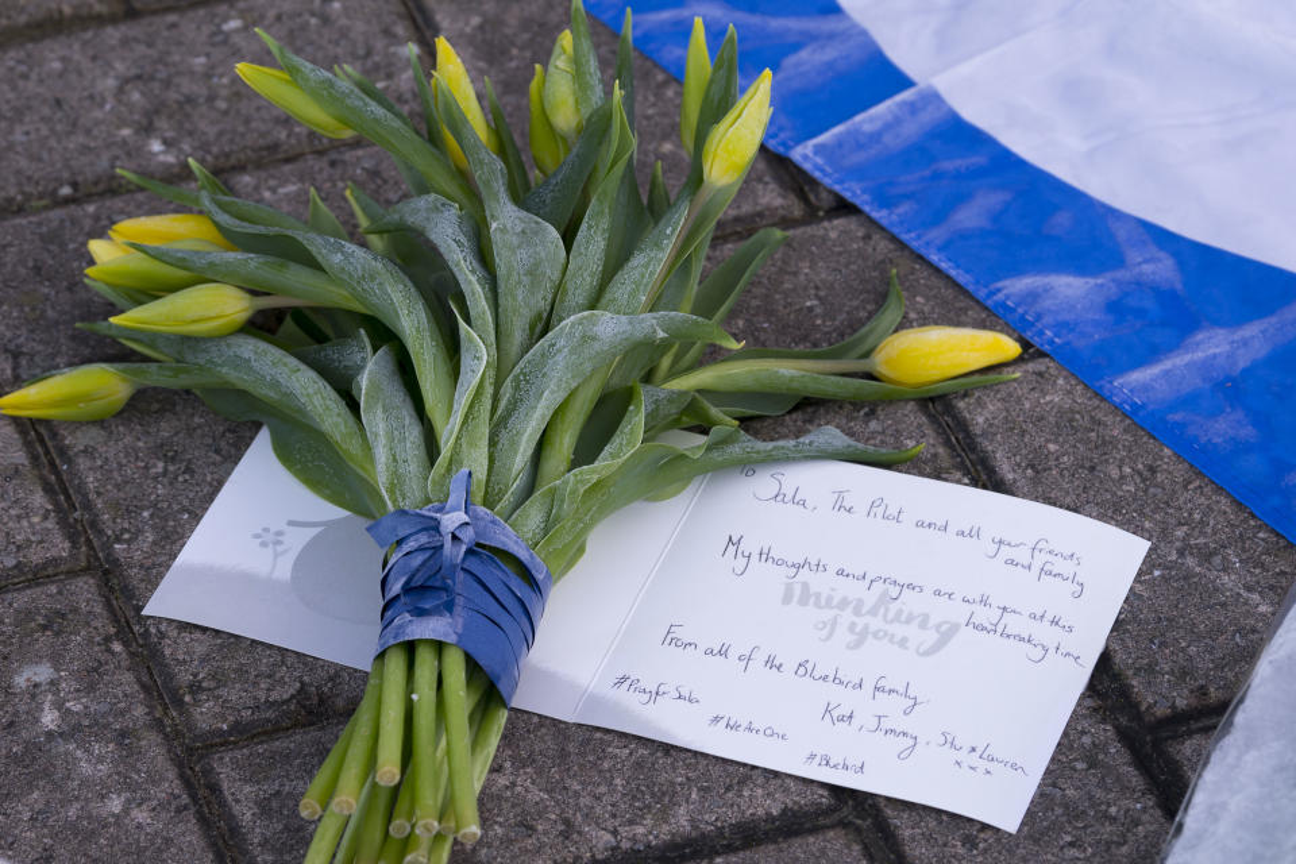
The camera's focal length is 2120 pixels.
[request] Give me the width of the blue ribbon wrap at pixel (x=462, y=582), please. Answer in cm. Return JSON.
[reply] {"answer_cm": 5.5}
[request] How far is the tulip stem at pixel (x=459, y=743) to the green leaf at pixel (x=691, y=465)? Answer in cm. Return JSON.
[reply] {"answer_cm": 13.7}
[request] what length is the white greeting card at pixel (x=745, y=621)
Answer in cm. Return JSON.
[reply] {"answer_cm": 30.0}
